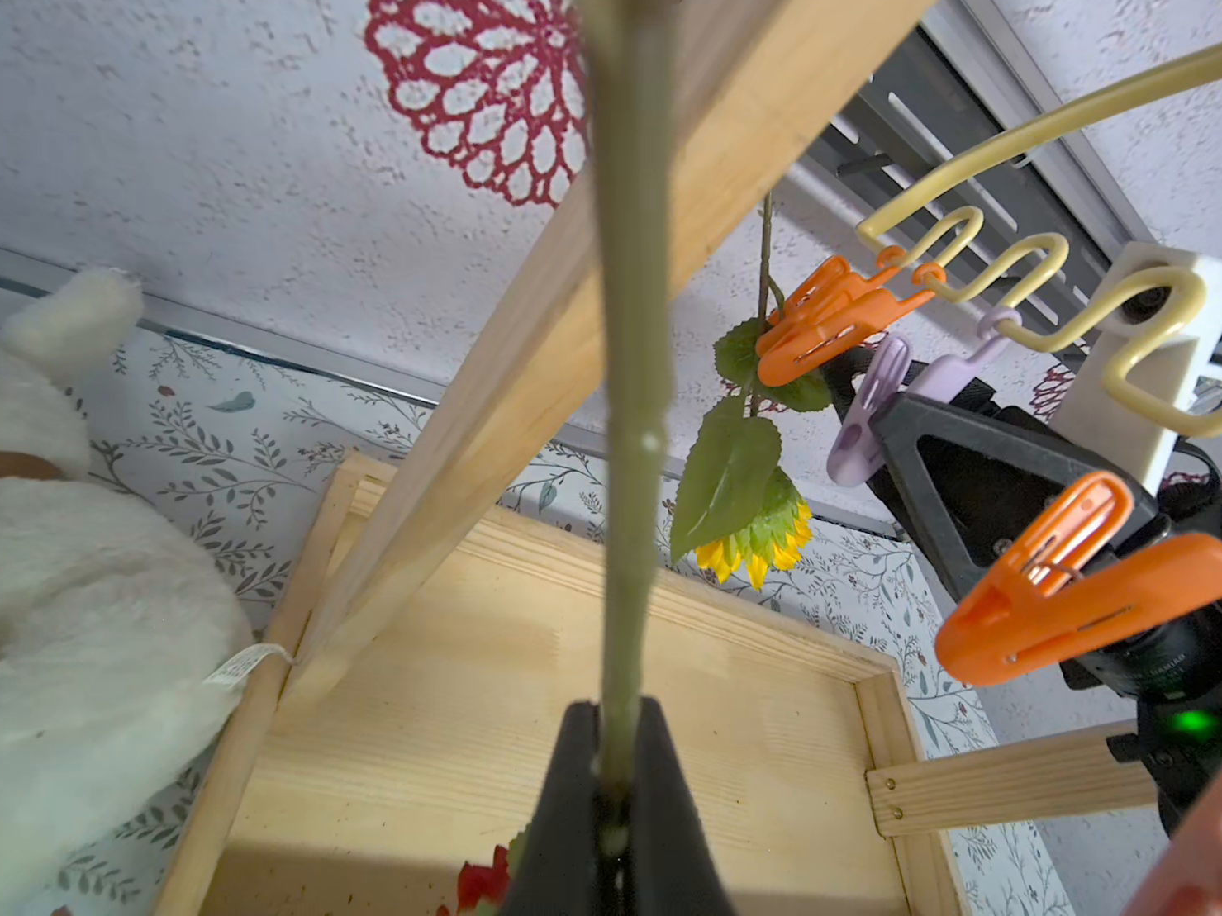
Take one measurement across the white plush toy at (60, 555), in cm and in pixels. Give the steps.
Actual span ≈ 24.2 cm
Opposite edges: (60, 291), (60, 863)
Apparent span = 863 − 291 = 572 px
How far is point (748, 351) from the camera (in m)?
0.295
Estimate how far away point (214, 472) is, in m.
0.349
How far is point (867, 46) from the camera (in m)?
0.079
